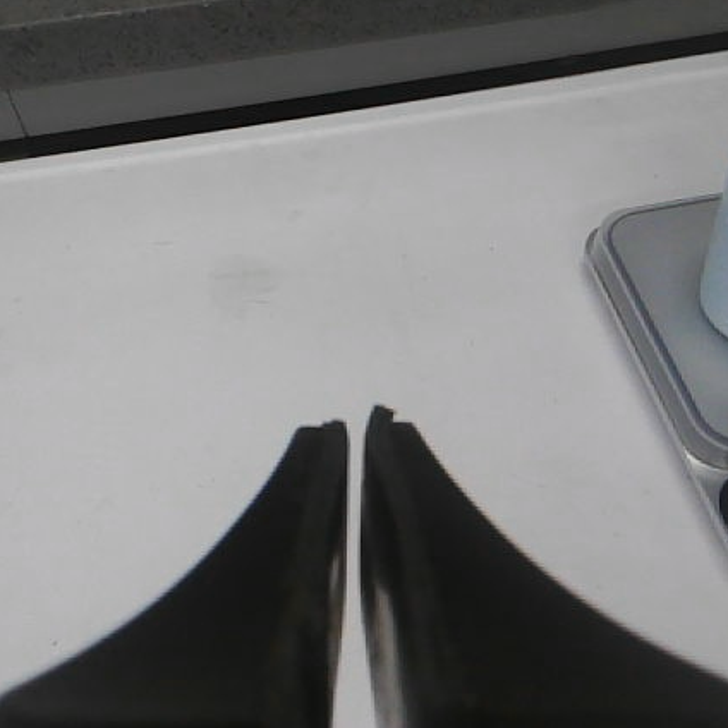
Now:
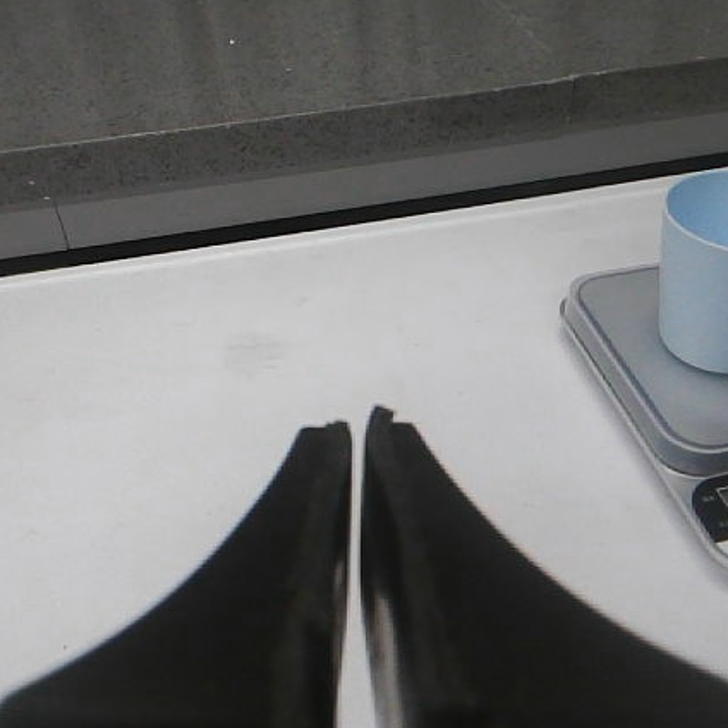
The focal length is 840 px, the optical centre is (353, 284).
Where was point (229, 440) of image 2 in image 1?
[218, 395]
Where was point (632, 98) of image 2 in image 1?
out of view
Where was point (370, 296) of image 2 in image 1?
[371, 210]
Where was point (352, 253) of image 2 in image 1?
[352, 150]
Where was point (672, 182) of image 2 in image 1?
[717, 61]
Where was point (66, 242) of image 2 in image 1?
[22, 130]
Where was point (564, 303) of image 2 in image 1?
[591, 238]
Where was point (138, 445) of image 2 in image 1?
[119, 399]
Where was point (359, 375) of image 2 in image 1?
[360, 315]
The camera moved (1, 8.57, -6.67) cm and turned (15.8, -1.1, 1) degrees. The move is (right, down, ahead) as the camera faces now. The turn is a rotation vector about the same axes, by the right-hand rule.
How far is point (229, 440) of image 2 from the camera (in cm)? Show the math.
In image 1: (218, 395)
Lens distortion: small
Corrected for the turn = (218, 395) rotated by (-15.8, 1.1, -1) degrees = (229, 648)
Shift in y = 648 − 440 = 208 px
Pixels from centre = 648 − 284 = 364 px
Depth = (focal length × move down − pixels from centre × move ahead) / shift = (840 × 8.57 − 364 × (-6.67)) / 208 = (7198.8 − (-2427.88)) / 208 = 9626.68 / 208 = 46.3 cm
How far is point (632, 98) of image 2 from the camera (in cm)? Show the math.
In image 1: out of view, so can't triangulate
Depth by eye ≈ 61.3 cm
